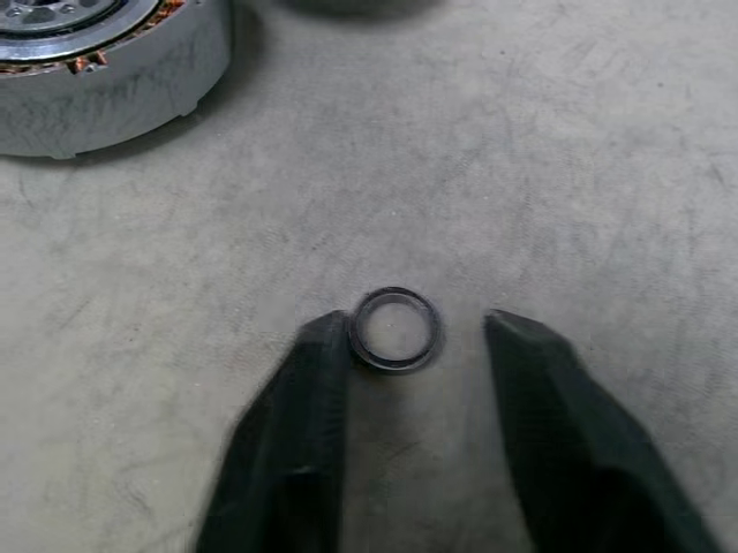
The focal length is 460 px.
pixel (690, 324) z-depth - 108 mm
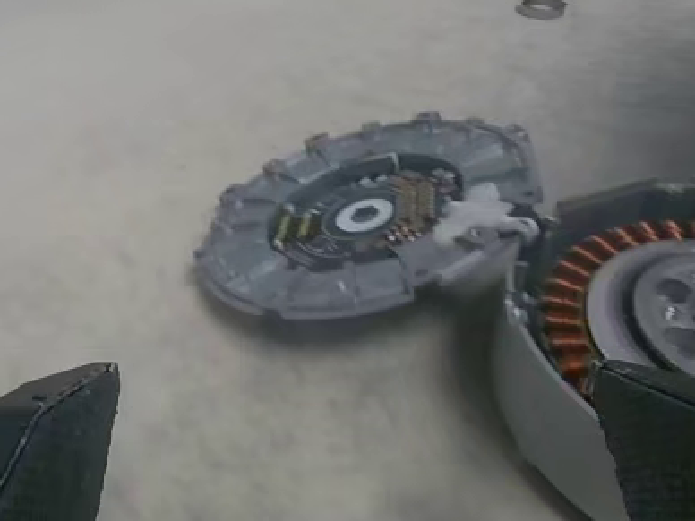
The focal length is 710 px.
pixel (316, 83) z-depth - 283 mm
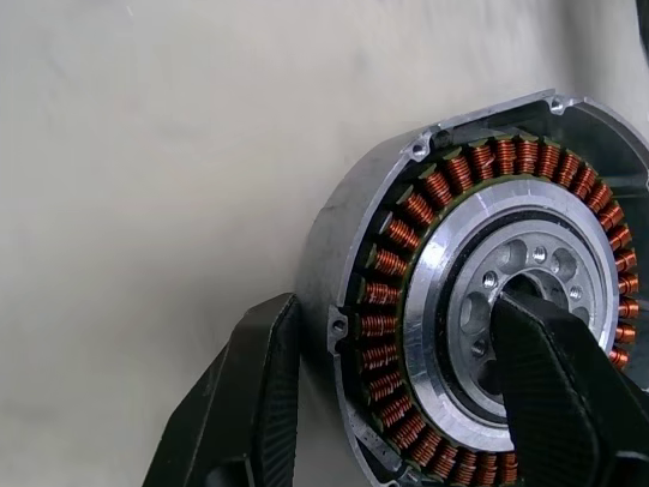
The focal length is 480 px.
pixel (584, 148) z-depth - 130 mm
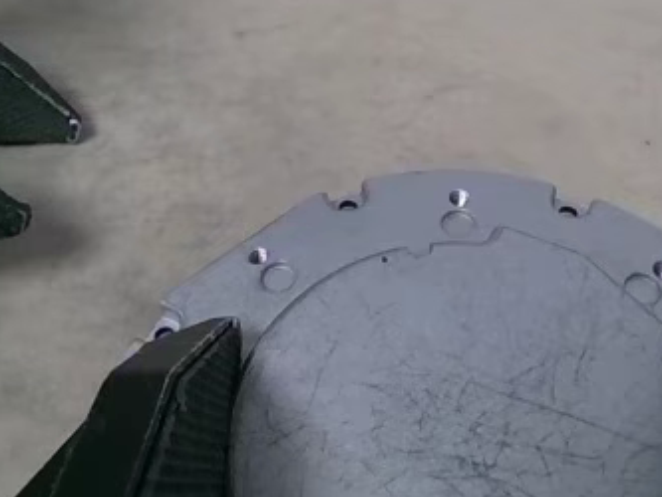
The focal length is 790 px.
the scratched round lid at (462, 446) z-depth - 91 mm
